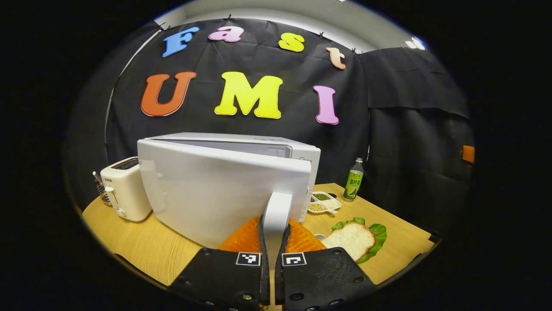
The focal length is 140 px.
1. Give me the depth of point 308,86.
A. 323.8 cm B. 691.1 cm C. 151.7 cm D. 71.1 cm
D
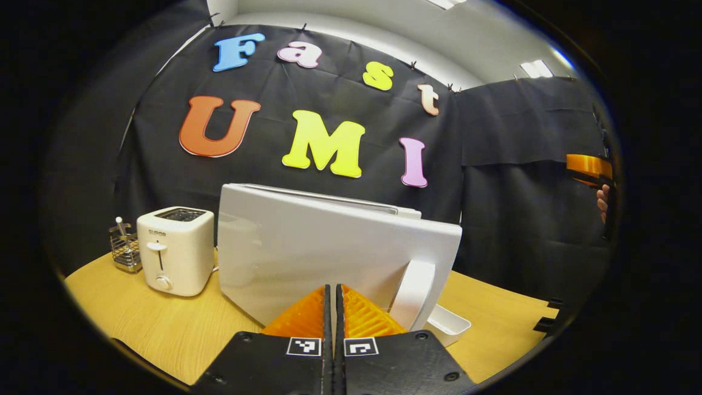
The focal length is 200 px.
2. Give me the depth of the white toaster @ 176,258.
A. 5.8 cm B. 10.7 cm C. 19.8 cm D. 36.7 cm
C
